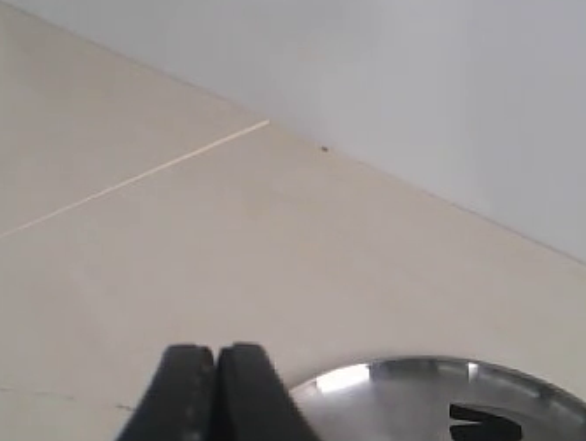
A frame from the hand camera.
The camera sees the surface at (432, 205) at a depth of 80 cm.
The additional distance from the camera to the surface at (77, 39), beyond the surface at (165, 147), is 44 cm.
The surface at (469, 147) appears at a camera distance of 75 cm.
